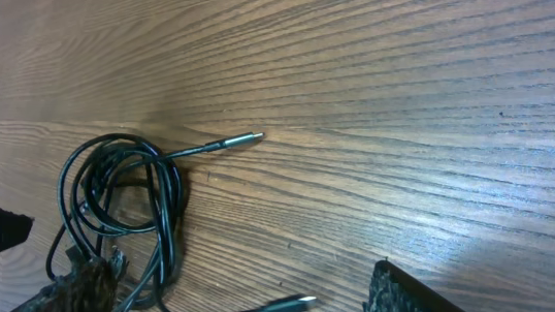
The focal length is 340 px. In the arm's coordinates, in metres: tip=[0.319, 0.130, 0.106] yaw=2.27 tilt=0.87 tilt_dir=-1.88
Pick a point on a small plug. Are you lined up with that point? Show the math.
Small plug: at (296, 304)
Where the gripper would land if it went straight down: (356, 262)
Offset right in the picture ≈ -0.038 m
Offset up in the picture ≈ -0.025 m
Picture right, in the arm's axes = (cos(yaw), sin(yaw)) = (cos(2.27), sin(2.27)) = (-0.644, 0.765)
Picture up, in the arm's axes = (-sin(yaw), cos(yaw)) = (-0.765, -0.644)
Move = offset right * picture right + offset up * picture up = -0.038 * (-0.644, 0.765) + (-0.025) * (-0.765, -0.644) = (0.044, -0.013) m
Target = tip + move = (0.319, 0.130) + (0.044, -0.013) = (0.363, 0.117) m
Distance to move = sqrt(0.044^2 + (-0.013)^2) = 0.046 m
Lined up (within 0.02 m)? 0.046 >= 0.02, so no
